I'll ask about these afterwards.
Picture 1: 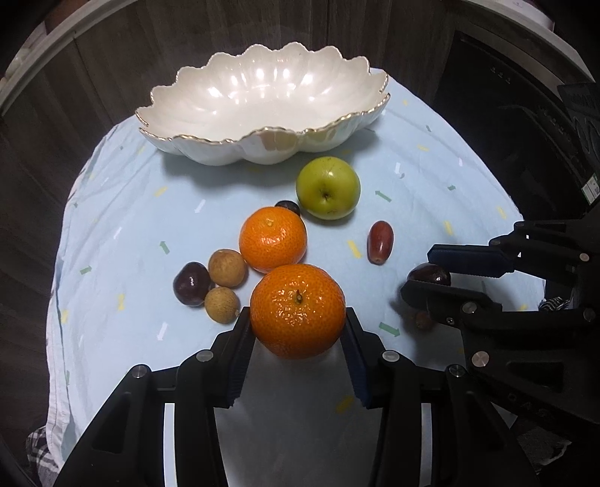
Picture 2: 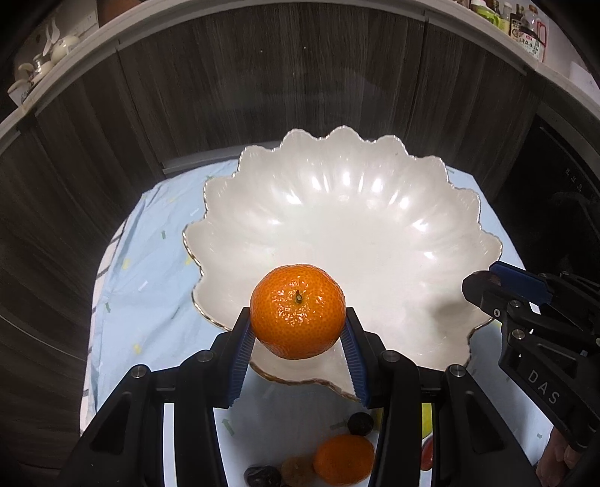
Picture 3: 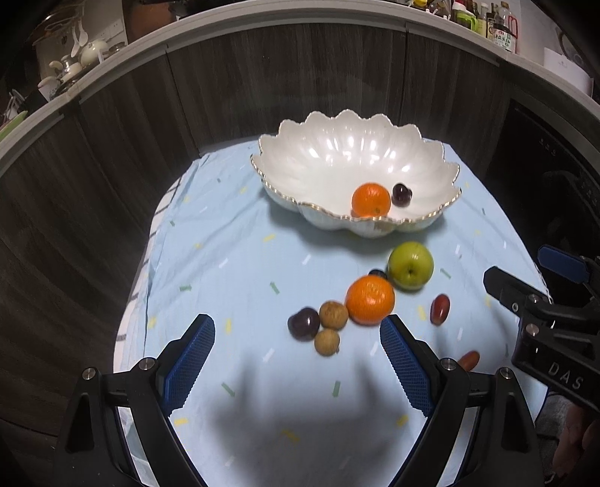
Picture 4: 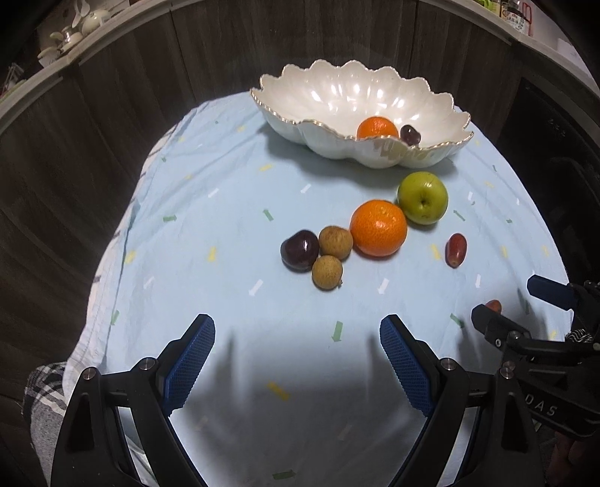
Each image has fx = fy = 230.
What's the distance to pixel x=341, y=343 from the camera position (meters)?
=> roughly 0.14 m
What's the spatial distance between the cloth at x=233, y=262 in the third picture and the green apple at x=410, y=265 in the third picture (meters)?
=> roughly 0.19 m
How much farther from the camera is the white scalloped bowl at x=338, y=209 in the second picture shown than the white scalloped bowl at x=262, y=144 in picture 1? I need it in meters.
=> 0.12 m
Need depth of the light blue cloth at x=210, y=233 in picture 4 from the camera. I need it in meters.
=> roughly 0.20 m
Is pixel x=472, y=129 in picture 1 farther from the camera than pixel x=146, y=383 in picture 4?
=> yes
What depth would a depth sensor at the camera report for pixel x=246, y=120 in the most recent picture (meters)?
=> roughly 0.30 m
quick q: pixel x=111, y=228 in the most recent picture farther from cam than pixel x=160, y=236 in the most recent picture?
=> yes
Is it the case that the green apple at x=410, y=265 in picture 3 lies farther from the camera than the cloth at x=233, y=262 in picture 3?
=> no
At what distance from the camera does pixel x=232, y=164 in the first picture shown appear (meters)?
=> roughly 0.21 m
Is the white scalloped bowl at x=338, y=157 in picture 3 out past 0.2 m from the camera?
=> yes
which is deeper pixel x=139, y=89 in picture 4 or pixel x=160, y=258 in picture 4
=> pixel x=139, y=89 in picture 4
